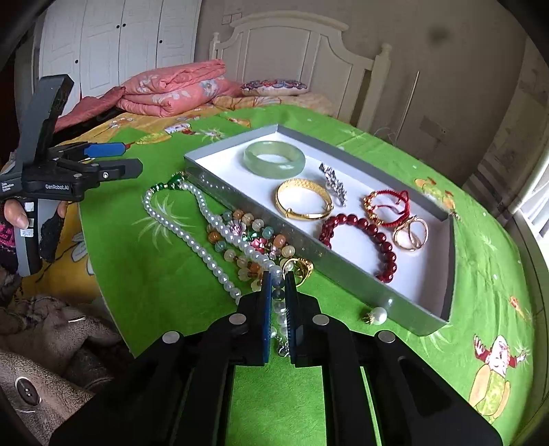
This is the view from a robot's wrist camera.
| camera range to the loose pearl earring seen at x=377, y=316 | 12.9 centimeters |
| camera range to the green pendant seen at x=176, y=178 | 21.9 centimeters |
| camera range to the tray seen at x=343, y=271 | 14.1 centimeters |
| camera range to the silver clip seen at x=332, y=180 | 23.4 centimeters |
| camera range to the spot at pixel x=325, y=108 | 102.6 centimeters |
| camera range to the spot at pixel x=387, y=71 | 76.5 centimeters |
